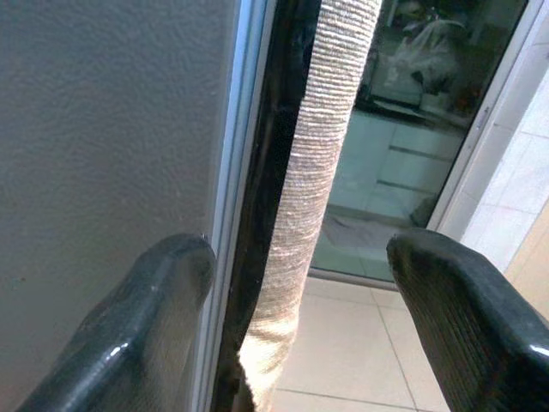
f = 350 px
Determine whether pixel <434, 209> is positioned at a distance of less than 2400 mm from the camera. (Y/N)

Y

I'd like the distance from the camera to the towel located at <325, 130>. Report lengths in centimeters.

10.0 cm

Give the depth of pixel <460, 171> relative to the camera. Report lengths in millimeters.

1164 mm

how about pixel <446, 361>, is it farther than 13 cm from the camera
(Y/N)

N

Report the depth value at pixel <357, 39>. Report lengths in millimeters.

101 mm

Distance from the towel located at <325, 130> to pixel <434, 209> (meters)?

1.293 m

